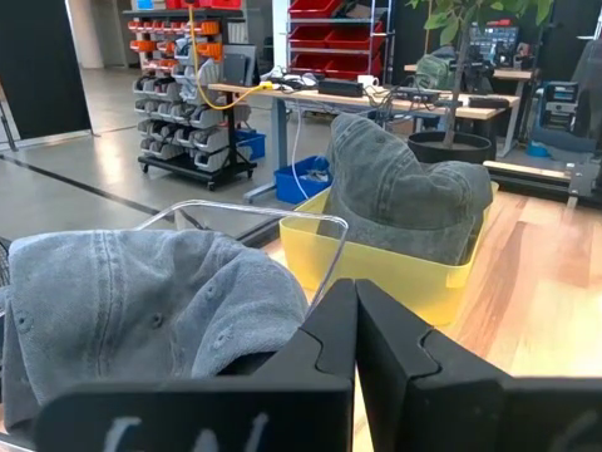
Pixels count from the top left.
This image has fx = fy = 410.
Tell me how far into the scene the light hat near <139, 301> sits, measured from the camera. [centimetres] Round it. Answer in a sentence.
The camera sees the light hat near <139, 301> at a depth of 22 cm.
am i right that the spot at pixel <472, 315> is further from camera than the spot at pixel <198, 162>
no
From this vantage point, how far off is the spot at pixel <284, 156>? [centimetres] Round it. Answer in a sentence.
The z-distance from the camera to the spot at pixel <284, 156> is 329 cm.
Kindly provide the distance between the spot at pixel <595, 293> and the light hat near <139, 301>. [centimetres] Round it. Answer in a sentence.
From the spot at pixel <595, 293> to the light hat near <139, 301> it is 43 cm.
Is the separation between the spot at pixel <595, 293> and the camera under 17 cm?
no
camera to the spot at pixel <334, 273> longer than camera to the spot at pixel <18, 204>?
no
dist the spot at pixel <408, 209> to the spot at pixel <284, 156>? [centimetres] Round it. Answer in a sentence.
Measured in 3D, the distance from the spot at pixel <408, 209> to the spot at pixel <284, 156> is 296 cm.
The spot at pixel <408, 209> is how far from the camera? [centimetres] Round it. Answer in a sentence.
The distance between the lens and the spot at pixel <408, 209> is 39 cm.
